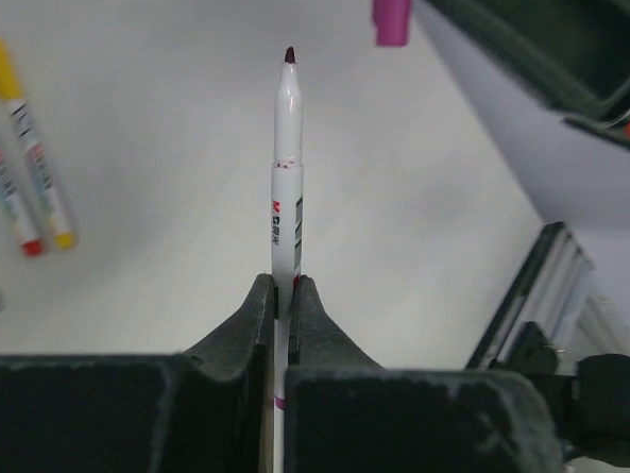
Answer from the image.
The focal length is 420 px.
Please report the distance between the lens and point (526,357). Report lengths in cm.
Approximately 48.9 cm.
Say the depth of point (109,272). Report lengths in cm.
Approximately 27.4 cm.
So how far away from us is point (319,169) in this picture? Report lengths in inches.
Approximately 15.6 in.
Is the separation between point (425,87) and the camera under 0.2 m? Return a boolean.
False
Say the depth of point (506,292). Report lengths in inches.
Approximately 20.3 in.
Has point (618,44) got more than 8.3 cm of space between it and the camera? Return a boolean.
True
